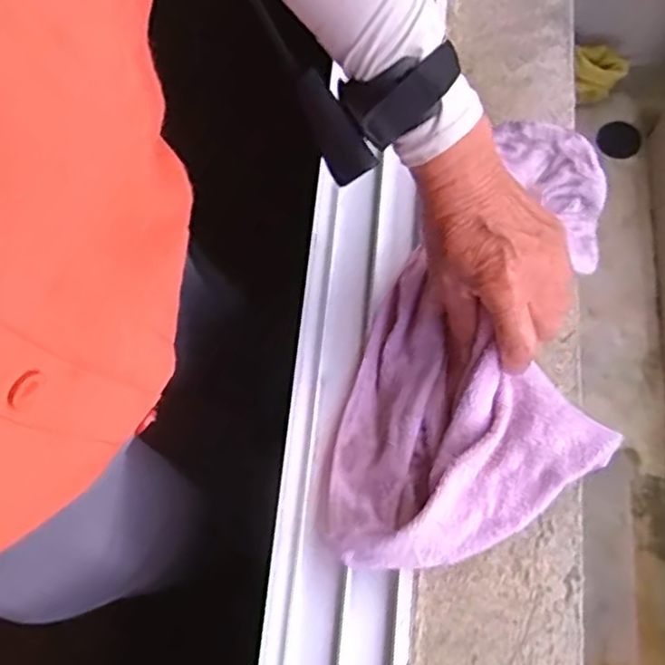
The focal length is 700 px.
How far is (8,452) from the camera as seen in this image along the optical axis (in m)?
0.22

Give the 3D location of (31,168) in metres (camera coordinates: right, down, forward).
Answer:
(-0.078, -0.043, 0.183)

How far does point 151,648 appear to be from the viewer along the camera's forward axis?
60.8 centimetres

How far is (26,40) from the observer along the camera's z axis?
0.17m

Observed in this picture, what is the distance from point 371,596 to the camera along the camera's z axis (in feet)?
1.51

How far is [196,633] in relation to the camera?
0.62 meters

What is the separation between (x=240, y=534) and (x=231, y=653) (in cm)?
10.5

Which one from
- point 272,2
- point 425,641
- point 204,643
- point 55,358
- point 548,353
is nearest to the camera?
point 55,358

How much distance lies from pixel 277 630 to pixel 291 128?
368 millimetres

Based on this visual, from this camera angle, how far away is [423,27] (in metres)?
0.38

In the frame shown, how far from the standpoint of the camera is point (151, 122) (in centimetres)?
22.6

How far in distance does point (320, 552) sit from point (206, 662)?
0.726 ft

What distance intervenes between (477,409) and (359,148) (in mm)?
176

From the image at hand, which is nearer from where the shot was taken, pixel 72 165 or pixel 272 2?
pixel 72 165

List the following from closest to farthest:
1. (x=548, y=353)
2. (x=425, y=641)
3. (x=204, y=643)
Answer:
(x=425, y=641) < (x=548, y=353) < (x=204, y=643)

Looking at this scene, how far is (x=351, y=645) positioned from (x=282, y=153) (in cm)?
37.3

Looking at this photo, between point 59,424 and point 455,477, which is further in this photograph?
point 455,477

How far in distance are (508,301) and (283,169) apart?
255mm

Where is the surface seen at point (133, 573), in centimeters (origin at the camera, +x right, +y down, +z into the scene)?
(-16.7, 20.1, 58.8)

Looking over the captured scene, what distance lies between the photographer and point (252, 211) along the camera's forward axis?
2.032 ft

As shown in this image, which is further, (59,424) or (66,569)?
(66,569)

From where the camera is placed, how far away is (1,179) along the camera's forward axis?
0.17 metres

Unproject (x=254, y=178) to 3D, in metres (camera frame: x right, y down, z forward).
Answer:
(-0.067, -0.132, 0.600)
